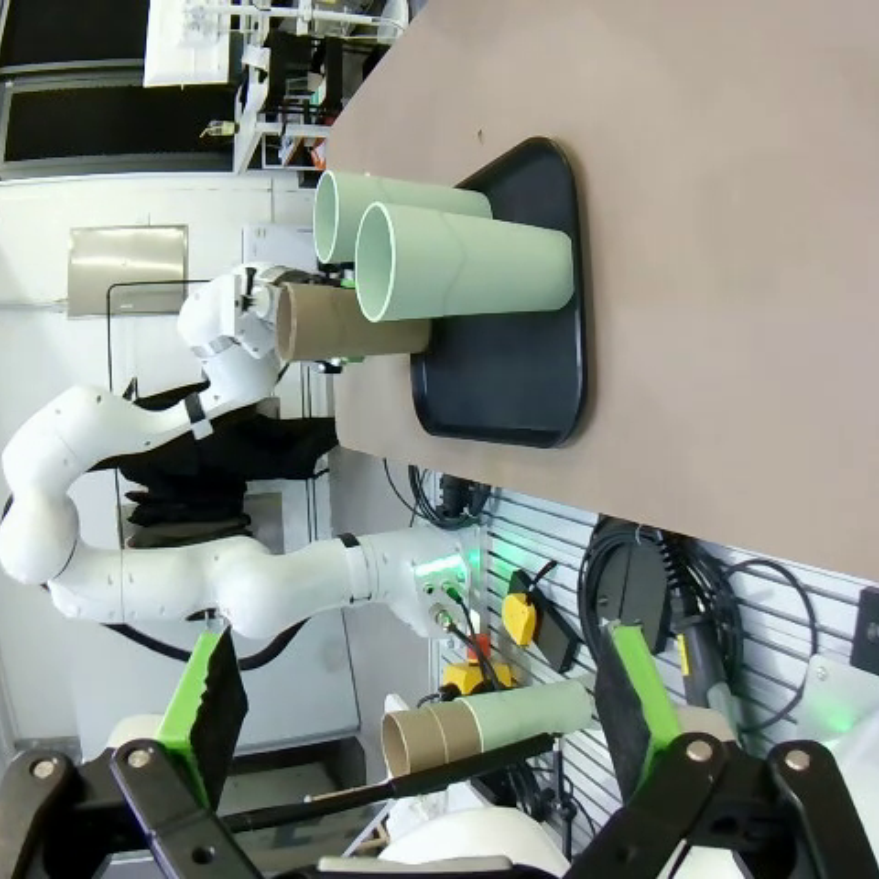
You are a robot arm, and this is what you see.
open gripper how much for the cup at (x=425, y=264), in centimetres? Roughly is fine. Leave out the unit.
7
how far away is the cup at (x=425, y=264) from the camera in this shot
Use centimetres. Roughly is fine. Leave out the unit.
44
The cup at (x=425, y=264) length, in centimetres? Roughly is fine. Leave out the unit.
17
